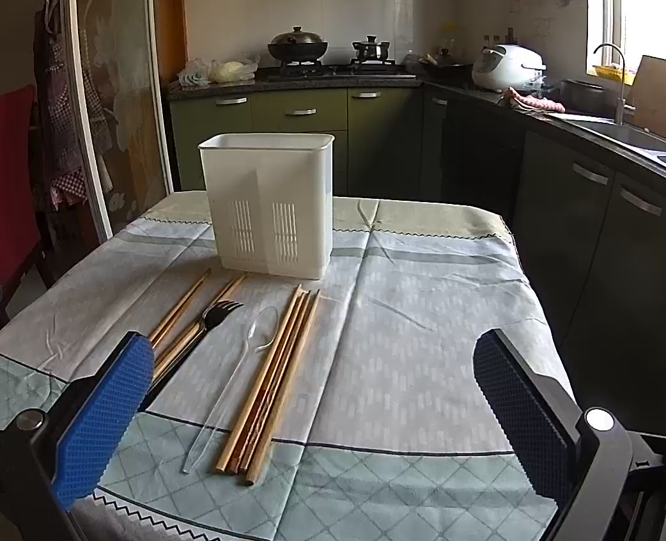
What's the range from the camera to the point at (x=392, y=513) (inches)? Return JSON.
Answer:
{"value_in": 8.8}
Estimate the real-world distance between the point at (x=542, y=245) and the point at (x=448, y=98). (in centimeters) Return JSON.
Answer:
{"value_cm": 81.7}
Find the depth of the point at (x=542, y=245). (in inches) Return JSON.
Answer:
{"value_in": 41.9}
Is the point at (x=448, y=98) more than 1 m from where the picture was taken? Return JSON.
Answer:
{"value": true}
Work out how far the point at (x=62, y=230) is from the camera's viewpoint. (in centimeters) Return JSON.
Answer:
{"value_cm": 185.2}
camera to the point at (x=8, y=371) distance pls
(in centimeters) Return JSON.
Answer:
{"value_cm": 29.6}
